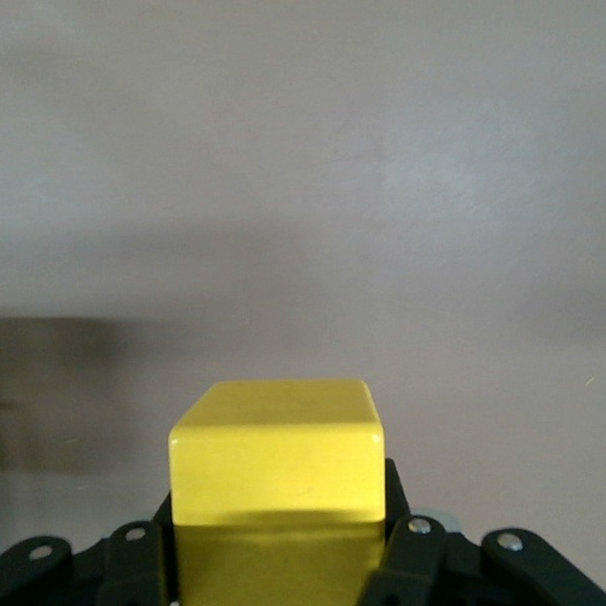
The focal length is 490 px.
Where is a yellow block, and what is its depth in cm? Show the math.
Pixel: (278, 460)
Endpoints: (171, 495), (384, 491)
Span in the image = sqrt((384 - 171)^2 + (495 - 491)^2) = 213 px
True span ≈ 5.2 cm
Distance = focal length * true span / span in the image = 490 * 5.2 / 213 = 12.0 cm
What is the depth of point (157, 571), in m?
0.094
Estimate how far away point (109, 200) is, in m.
0.469
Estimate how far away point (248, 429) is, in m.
0.121
